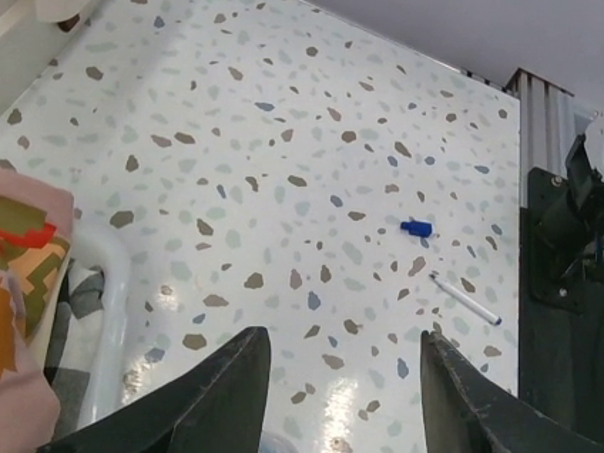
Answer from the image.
The gripper tips — how far from the slim white pen? [m]
Answer: The separation between the fingertips and the slim white pen measures 0.438 m.
